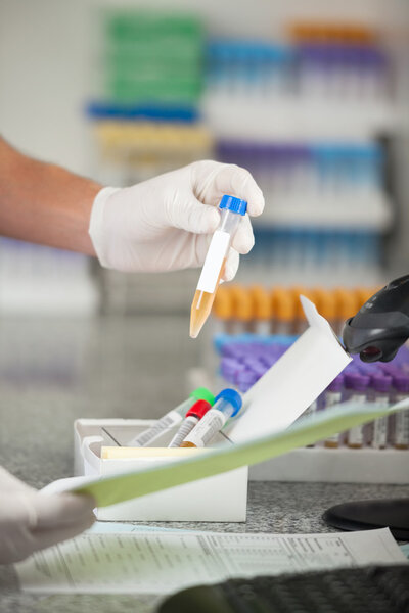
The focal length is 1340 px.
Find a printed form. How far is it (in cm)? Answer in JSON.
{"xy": [194, 559], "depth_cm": 87.8}
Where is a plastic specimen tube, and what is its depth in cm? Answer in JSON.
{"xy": [215, 261], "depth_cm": 103.6}
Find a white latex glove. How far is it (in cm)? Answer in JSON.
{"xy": [171, 218], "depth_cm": 111.9}
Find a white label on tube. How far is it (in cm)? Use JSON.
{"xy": [214, 262], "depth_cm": 103.5}
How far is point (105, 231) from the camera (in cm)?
121.1
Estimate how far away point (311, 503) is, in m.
1.025
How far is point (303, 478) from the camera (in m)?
1.089
